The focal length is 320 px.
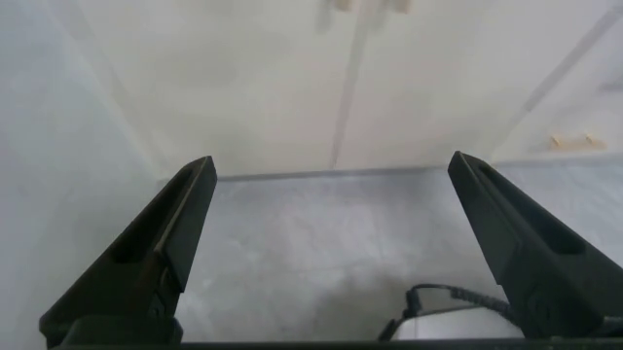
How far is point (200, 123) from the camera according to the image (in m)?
0.561

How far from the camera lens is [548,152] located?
2.525 ft

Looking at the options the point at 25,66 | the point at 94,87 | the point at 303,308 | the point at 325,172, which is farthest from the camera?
the point at 325,172

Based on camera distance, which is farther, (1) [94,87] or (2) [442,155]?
(2) [442,155]

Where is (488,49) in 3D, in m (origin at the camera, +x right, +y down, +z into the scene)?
(0.272, -0.199, 0.476)

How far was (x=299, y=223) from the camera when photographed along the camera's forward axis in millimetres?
804

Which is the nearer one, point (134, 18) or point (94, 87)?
point (134, 18)

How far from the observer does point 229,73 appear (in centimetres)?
47.1

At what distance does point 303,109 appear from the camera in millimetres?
556

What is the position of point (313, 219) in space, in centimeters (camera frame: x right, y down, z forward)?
(0.9, 10.3, 81.3)

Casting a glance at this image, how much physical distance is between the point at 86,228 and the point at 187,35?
0.322 meters

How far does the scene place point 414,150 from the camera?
0.705 meters

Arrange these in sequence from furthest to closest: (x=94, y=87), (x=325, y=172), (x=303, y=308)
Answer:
(x=325, y=172)
(x=303, y=308)
(x=94, y=87)

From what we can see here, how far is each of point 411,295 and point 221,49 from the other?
1.748ft

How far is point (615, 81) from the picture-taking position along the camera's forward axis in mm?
568

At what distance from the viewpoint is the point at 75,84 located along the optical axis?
1.428 ft

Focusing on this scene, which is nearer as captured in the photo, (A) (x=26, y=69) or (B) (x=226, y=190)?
(A) (x=26, y=69)

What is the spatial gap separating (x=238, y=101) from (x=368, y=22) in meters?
0.237

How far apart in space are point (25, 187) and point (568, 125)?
0.963 meters

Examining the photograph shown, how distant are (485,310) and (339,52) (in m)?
0.491

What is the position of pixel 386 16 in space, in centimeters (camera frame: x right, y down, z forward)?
(10.1, -21.6, 41.4)

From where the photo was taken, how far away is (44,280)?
0.394 meters

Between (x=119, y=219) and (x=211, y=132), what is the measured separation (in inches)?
8.70
